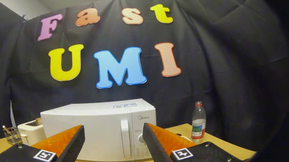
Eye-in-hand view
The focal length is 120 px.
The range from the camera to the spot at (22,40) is 65.1 centimetres.
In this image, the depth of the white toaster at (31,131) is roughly 26.8 centimetres.
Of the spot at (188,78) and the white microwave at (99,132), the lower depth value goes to the white microwave at (99,132).
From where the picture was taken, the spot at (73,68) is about 74.6 centimetres away.
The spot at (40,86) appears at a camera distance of 66.2 centimetres.
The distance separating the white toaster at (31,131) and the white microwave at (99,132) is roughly 28.7 centimetres.
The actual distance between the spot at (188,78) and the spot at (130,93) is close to 45.1 centimetres.
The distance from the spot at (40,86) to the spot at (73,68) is 32.6 centimetres.
